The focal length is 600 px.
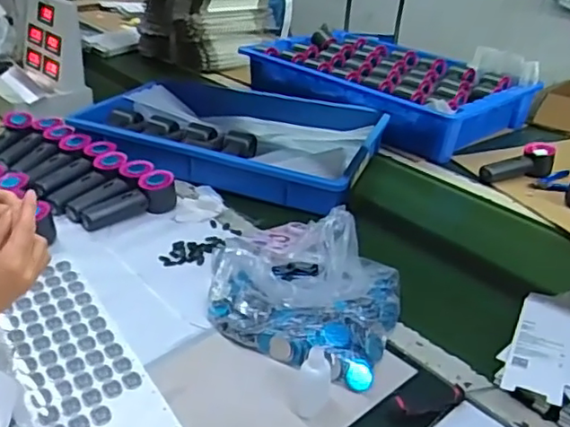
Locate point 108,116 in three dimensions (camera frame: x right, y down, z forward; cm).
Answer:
(-37.0, -20.4, 125.4)

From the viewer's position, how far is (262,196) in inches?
41.84

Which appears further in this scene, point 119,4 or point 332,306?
point 119,4

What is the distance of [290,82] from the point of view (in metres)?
1.47

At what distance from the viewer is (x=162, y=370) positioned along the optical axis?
0.69 m

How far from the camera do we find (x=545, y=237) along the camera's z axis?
3.316 feet

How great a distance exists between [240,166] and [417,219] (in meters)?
0.38

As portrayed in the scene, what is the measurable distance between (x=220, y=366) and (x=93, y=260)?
0.29 m

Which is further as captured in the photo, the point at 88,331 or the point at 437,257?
the point at 437,257

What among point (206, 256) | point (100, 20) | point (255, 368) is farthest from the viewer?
point (100, 20)

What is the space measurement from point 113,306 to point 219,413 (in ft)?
0.78

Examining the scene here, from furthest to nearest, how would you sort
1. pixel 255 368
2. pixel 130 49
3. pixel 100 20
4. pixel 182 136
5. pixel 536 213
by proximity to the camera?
pixel 100 20, pixel 130 49, pixel 182 136, pixel 536 213, pixel 255 368

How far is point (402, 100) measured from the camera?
1.28 metres

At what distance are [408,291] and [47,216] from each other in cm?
56.9

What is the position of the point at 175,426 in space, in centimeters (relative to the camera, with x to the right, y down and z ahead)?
(-11.4, 22.2, 62.4)

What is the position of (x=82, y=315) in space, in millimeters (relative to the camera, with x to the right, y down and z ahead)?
(-262, 132, 775)

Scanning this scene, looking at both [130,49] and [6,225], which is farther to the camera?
[130,49]

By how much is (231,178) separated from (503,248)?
49.8 centimetres

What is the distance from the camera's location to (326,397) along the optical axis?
2.177 feet

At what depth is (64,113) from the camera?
1.24m

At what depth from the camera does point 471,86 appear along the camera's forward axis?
143.8 cm

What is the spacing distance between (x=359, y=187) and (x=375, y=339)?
0.58m

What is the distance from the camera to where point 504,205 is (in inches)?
43.39
